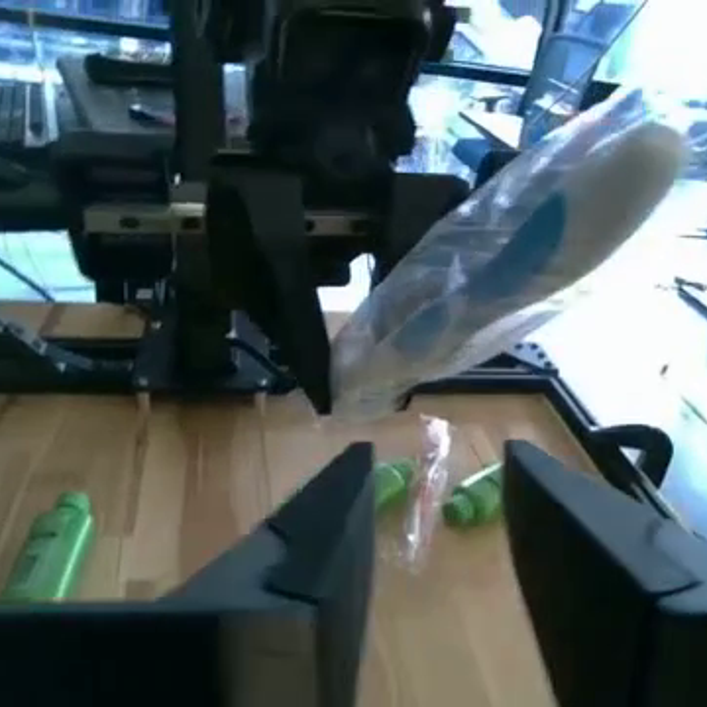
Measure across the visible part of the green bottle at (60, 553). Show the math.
Actual span ~ 3.9 cm
Endpoints: (26, 539), (80, 562)
Apparent span = sqrt((80 - 26)**2 + (562 - 539)**2) = 59 px
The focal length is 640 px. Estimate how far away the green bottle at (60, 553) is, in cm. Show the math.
Depth = focal length * actual span / apparent span = 640 * 3.9 / 59 = 42.3 cm
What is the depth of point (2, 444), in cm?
51.6
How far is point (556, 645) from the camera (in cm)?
7.8
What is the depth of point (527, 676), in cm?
40.3
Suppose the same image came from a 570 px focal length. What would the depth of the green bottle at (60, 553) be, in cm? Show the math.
Depth = focal length * actual span / apparent span = 570 * 3.9 / 59 = 37.7 cm
